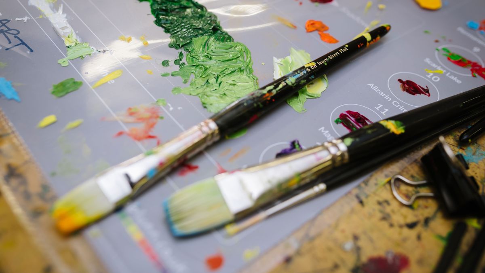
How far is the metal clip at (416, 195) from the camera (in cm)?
29.4
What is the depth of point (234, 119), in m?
0.282
